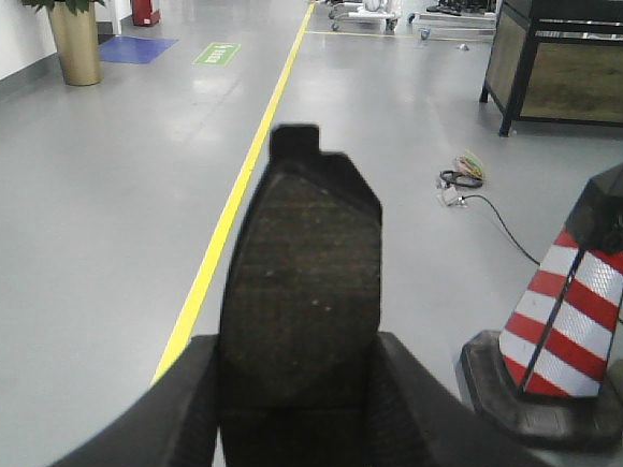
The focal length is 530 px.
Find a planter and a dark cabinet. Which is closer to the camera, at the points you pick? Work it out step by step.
Planter: pixel (80, 37), depth ~ 345.0 cm
Dark cabinet: pixel (567, 55), depth ~ 278.5 cm
Depths: 278.5 < 345.0
Closer to the camera: dark cabinet
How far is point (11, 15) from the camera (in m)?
3.310
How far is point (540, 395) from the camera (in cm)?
133.5
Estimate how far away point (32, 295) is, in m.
1.719
